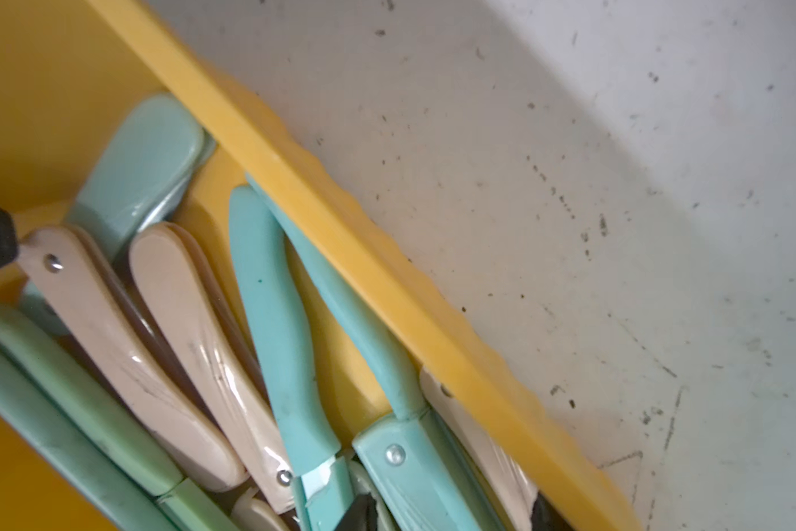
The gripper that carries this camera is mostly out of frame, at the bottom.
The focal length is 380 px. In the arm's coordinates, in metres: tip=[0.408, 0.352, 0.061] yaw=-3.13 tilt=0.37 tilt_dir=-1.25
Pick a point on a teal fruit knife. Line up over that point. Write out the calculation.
Teal fruit knife: at (409, 466)
Spot straight below the gripper: (460, 461)
Gap right in the picture ≈ -0.016 m
Gap up in the picture ≈ -0.003 m
Picture right, in the arm's axes = (cos(yaw), sin(yaw)) = (cos(-3.13), sin(-3.13)) = (-1.000, -0.012)
Picture up, in the arm's axes = (-sin(yaw), cos(yaw)) = (0.012, -1.000)
Move = gap right * picture right + gap up * picture up = -0.016 * (-1.000, -0.012) + (-0.003) * (0.012, -1.000) = (0.016, 0.003) m
Goal = tip + move = (0.408, 0.352) + (0.016, 0.003) = (0.424, 0.355) m
Length of the move = sqrt(0.016^2 + 0.003^2) = 0.016 m
Lined up already (within 0.02 m)? 0.016 < 0.02, so yes
